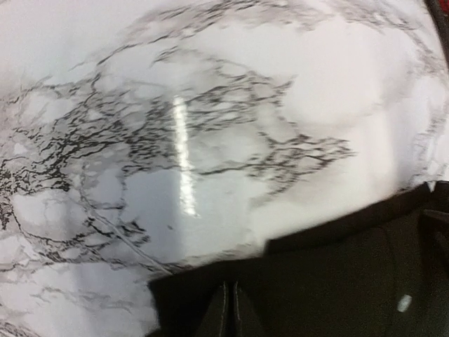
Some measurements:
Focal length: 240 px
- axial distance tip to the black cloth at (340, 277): 0.8 in.
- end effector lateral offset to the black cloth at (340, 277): Right 2.5 in.
